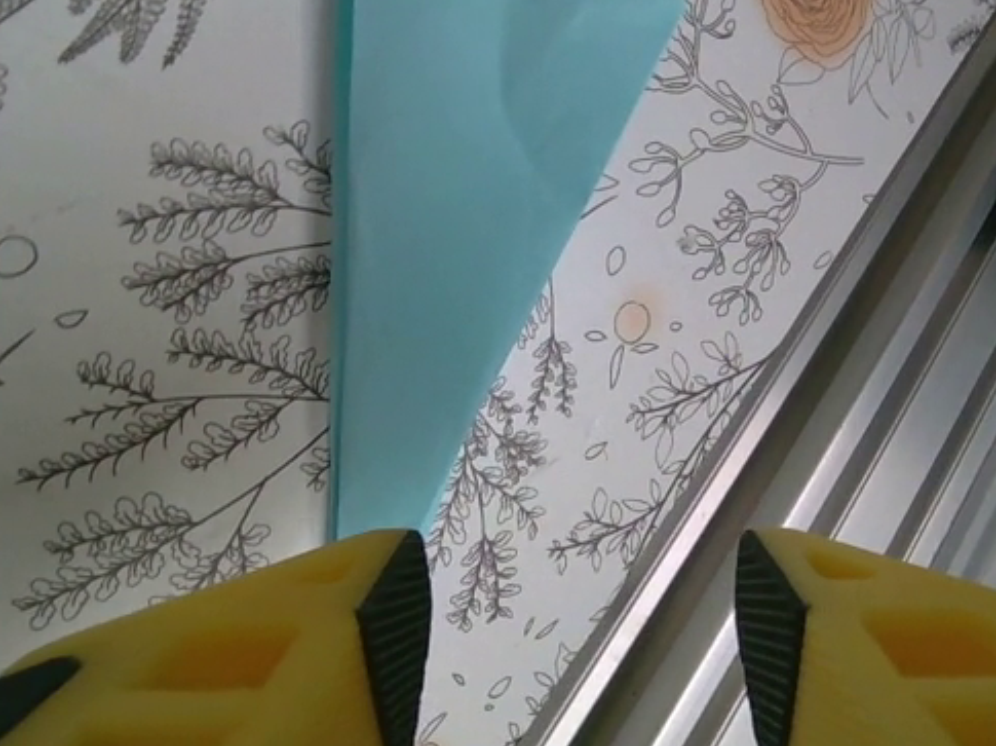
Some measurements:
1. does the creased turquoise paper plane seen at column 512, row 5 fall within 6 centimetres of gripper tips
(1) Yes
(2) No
2
